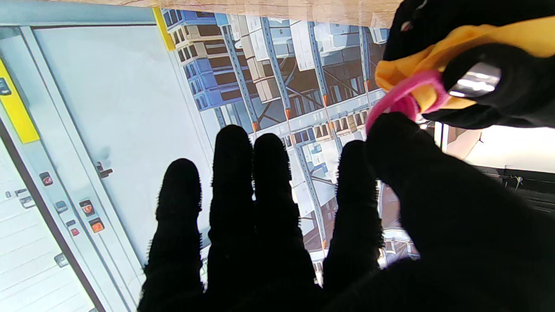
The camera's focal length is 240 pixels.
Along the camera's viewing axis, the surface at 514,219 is 0.048 m out.
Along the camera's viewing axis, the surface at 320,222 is 0.630 m out.
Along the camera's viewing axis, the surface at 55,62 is 0.311 m out.
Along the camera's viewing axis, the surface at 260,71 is 0.509 m out.
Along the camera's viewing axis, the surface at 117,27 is 0.351 m out.
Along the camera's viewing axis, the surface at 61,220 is 0.320 m out.
